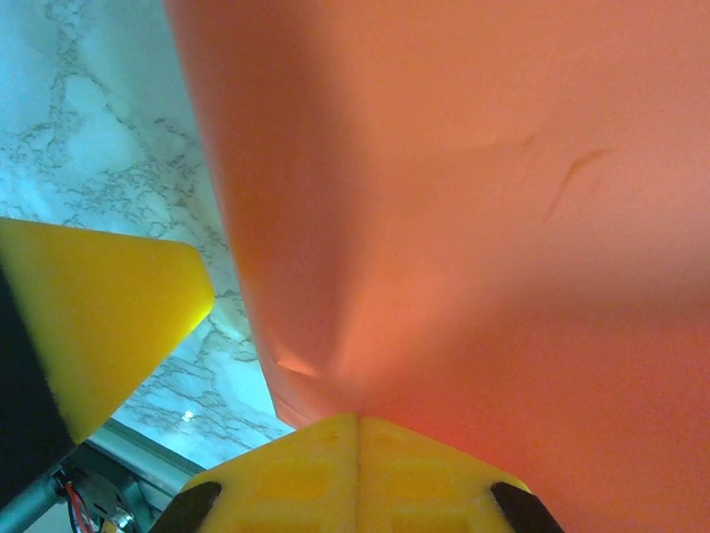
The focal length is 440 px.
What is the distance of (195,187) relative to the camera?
0.12 meters

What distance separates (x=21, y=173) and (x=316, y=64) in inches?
5.34

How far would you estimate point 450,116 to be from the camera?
0.258 ft

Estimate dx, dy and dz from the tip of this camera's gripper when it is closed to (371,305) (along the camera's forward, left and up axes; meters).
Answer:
(0.014, -0.003, 0.027)

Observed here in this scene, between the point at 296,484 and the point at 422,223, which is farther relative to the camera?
the point at 422,223

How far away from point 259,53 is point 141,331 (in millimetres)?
59

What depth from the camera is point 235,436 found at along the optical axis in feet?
0.57

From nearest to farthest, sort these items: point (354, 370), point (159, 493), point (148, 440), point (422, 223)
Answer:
point (422, 223)
point (354, 370)
point (148, 440)
point (159, 493)

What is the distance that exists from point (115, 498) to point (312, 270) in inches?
10.15

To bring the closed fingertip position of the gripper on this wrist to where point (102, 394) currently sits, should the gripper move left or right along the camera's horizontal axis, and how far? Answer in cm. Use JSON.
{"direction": "left", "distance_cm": 4.0}

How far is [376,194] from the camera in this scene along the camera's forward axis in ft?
0.30

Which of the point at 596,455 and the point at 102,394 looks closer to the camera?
the point at 102,394

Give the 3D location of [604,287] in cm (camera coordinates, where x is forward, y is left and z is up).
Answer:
(8.0, -4.6, -0.3)

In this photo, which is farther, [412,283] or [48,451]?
[412,283]

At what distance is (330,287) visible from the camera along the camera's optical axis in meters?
0.11

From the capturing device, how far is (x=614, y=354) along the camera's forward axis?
0.09m

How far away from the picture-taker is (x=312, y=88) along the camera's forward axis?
88mm

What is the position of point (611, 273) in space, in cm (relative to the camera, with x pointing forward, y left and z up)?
(7.8, -4.6, -0.1)

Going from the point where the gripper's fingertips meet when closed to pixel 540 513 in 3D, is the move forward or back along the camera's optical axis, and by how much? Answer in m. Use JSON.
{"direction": "back", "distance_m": 0.036}

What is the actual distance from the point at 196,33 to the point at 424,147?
5.6 centimetres

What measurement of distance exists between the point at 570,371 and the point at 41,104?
16.5 centimetres

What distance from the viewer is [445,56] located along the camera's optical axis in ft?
0.24

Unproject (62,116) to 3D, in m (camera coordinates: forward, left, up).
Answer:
(0.131, 0.088, 0.047)

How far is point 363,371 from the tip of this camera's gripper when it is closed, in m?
0.03

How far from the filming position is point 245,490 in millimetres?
63

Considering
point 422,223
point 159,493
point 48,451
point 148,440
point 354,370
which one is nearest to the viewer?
point 48,451

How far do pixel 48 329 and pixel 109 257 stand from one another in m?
0.01
